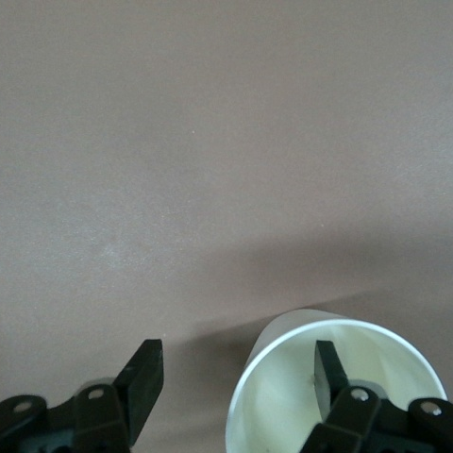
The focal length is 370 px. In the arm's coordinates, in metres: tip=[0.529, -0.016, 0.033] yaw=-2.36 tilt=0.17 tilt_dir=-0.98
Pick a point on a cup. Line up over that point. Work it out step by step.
Cup: pixel (273, 411)
Going straight down, the gripper lands at: (237, 368)
Offset right in the image ≈ 0.017 m
Offset up in the image ≈ -0.032 m
Image right, in the arm's axes = (cos(yaw), sin(yaw)) = (cos(-2.36), sin(-2.36)) = (-0.710, -0.704)
Image up, in the arm's axes = (-sin(yaw), cos(yaw)) = (0.704, -0.710)
Move = offset right × image right + offset up × image up = 0.017 × (-0.710, -0.704) + (-0.032) × (0.704, -0.710) = (-0.035, 0.011) m
Target = tip + move = (0.529, -0.016) + (-0.035, 0.011) = (0.494, -0.005) m
Length of the move = √((-0.035)² + 0.011²) = 0.037 m
Lined up to begin with (within 0.02 m)? 0.037 ≥ 0.02, so no
